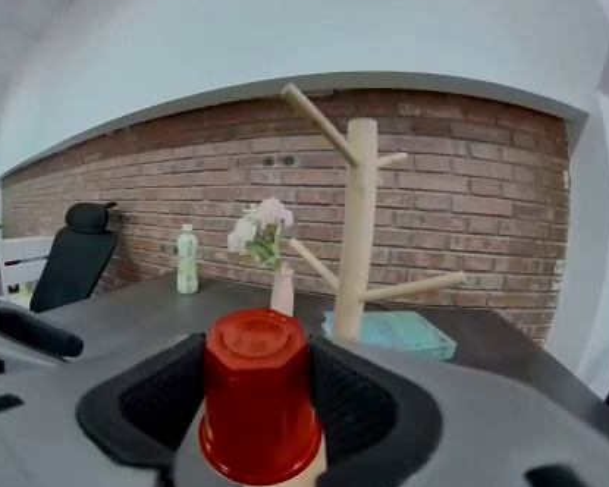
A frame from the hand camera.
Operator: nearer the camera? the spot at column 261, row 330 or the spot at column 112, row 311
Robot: the spot at column 261, row 330
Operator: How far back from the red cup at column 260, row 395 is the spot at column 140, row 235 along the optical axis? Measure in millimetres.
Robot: 766 millimetres
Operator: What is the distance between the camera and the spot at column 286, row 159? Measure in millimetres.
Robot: 719 millimetres
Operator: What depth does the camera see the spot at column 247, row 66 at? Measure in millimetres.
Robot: 558 millimetres
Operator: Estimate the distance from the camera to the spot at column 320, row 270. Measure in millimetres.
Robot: 186 millimetres
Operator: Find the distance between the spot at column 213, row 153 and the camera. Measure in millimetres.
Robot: 753 millimetres
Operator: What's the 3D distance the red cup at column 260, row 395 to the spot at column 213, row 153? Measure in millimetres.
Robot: 848 millimetres
